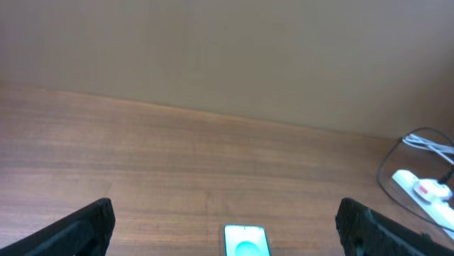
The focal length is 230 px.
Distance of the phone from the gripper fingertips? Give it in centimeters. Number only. 29.6
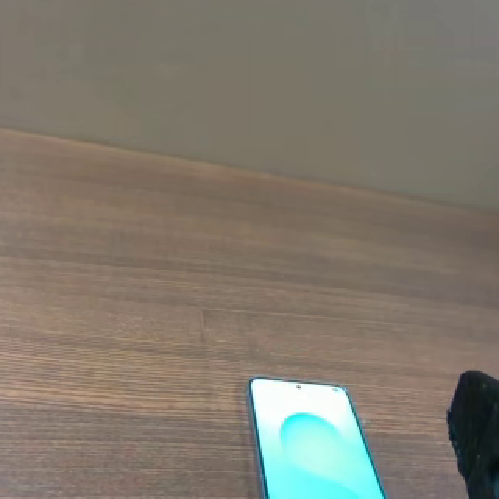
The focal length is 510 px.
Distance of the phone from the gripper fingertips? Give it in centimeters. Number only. 22.6
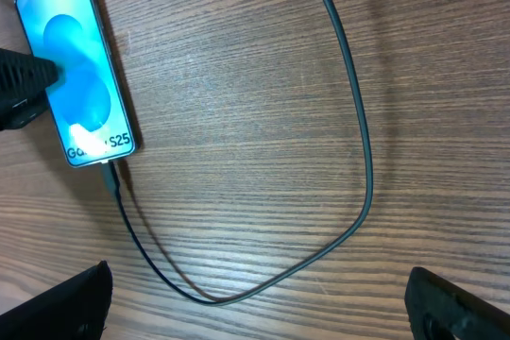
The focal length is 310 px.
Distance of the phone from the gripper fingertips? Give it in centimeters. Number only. 25.9
